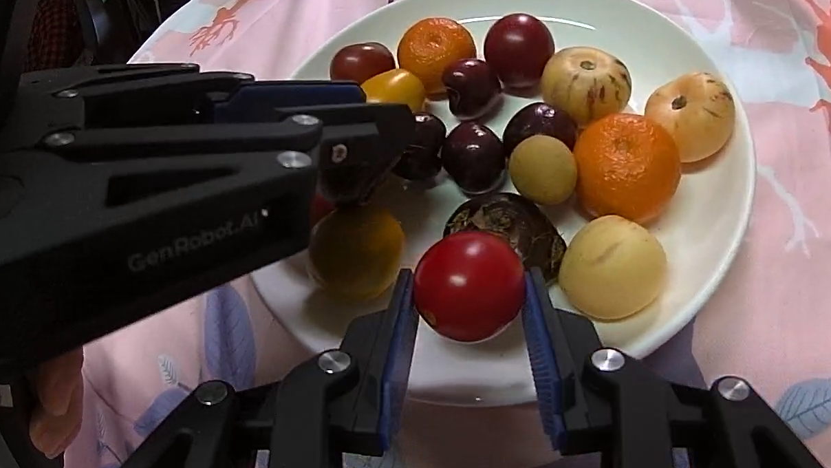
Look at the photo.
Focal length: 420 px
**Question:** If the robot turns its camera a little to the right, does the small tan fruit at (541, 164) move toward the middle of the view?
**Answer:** yes

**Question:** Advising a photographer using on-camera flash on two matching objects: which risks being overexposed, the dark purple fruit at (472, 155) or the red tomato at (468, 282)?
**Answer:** the red tomato

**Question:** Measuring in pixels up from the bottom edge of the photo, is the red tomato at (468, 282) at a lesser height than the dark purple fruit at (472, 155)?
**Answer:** yes

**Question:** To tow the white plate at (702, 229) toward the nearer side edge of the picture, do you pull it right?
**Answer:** yes

